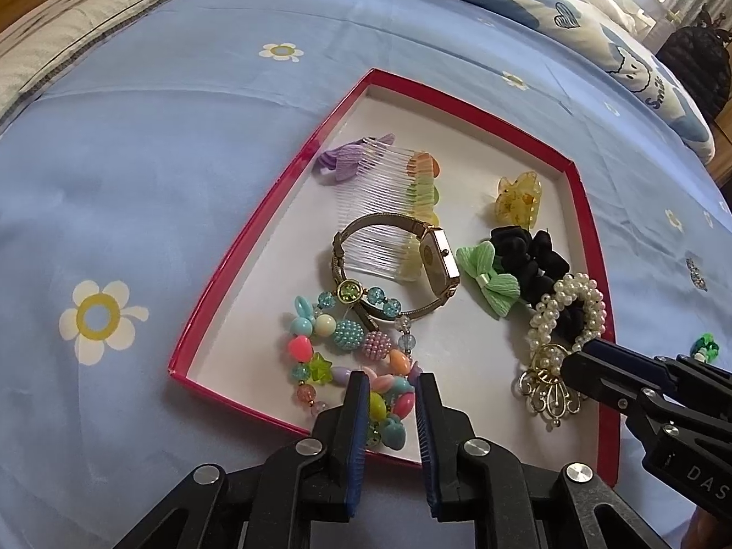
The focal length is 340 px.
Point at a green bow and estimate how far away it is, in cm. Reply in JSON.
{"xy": [499, 288], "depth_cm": 18.4}
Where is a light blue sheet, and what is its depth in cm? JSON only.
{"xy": [136, 169], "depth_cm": 16.3}
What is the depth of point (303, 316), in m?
0.142
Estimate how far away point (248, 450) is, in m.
0.116
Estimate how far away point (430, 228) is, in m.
0.171
